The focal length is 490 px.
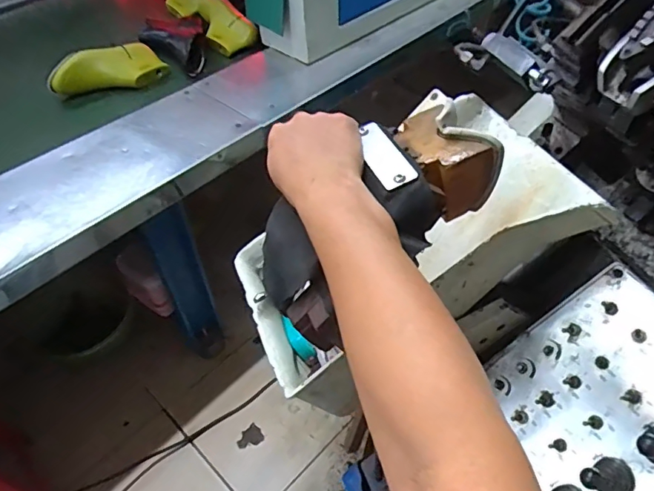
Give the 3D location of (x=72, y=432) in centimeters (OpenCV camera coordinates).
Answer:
(-68.0, 50.0, 129.5)

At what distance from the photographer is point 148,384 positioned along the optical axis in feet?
4.549

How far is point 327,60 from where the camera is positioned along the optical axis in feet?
3.604

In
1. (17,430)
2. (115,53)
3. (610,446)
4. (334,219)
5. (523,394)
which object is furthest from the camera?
(17,430)

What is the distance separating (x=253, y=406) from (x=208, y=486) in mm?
225

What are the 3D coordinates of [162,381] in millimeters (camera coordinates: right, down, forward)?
(-472, 391, 1396)

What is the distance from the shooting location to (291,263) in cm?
43.5

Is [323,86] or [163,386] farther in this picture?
[163,386]

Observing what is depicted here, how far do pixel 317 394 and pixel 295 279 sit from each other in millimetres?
246

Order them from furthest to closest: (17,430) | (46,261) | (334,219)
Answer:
(17,430) → (46,261) → (334,219)

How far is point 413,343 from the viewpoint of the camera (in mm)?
282

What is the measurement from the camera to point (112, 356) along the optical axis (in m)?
1.364

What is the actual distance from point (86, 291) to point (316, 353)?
2.841ft

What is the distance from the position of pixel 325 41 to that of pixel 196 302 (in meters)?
0.773

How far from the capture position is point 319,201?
38.9 centimetres

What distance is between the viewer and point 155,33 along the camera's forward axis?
1089 mm

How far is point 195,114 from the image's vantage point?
0.954 meters

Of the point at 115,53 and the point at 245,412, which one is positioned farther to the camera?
the point at 245,412

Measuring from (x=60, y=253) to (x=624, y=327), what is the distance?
805 mm

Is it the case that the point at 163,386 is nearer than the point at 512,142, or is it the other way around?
the point at 512,142

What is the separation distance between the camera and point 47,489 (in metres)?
1.253

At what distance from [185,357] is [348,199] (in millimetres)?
1170

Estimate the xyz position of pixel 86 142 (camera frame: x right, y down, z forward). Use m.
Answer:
(-0.445, -0.191, 0.898)
